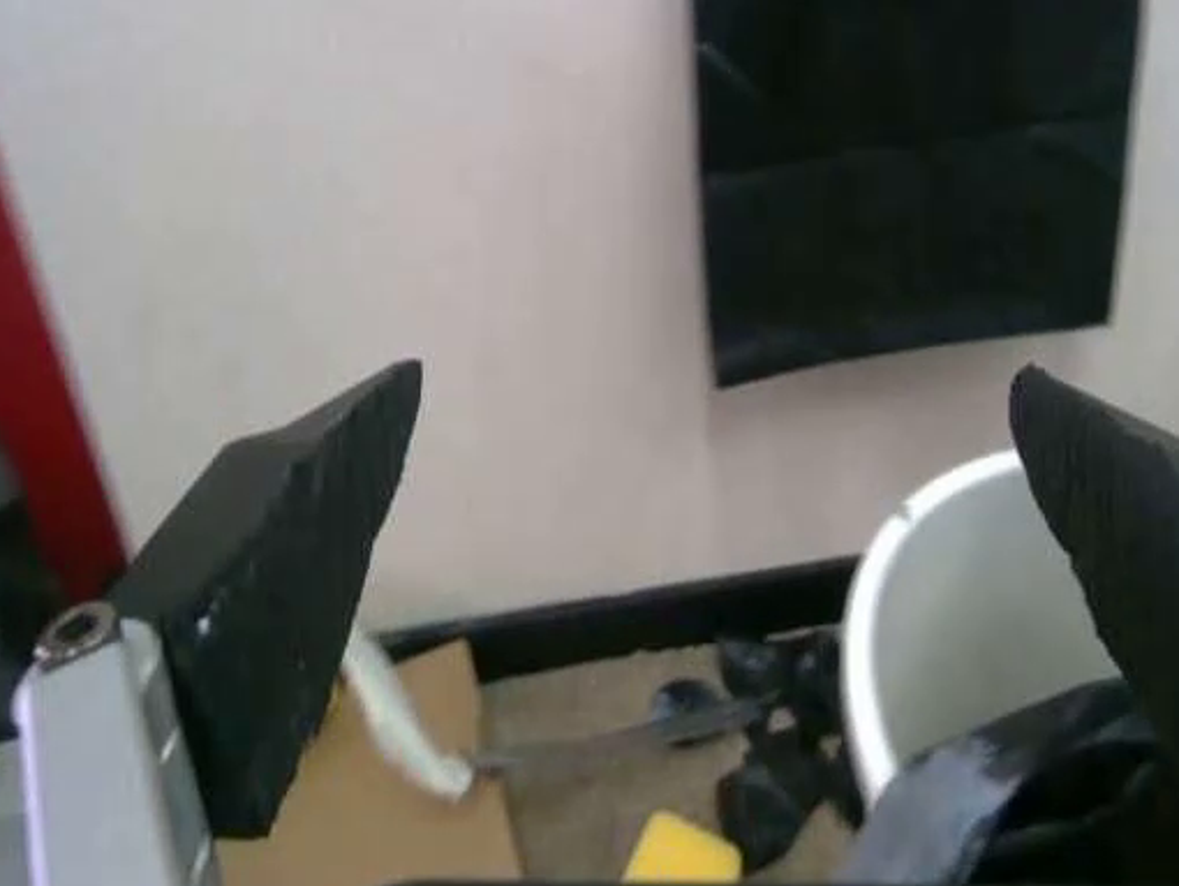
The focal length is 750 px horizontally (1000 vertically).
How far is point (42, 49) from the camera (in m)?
0.45
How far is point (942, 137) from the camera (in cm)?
51.3
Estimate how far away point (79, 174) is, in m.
0.48
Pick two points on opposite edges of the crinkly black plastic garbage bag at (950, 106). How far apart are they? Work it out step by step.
Actual size ≈ 30.4 cm
Edge pixels: (701, 106), (1129, 106)
Size in the image = 1129 − 701 = 428 px
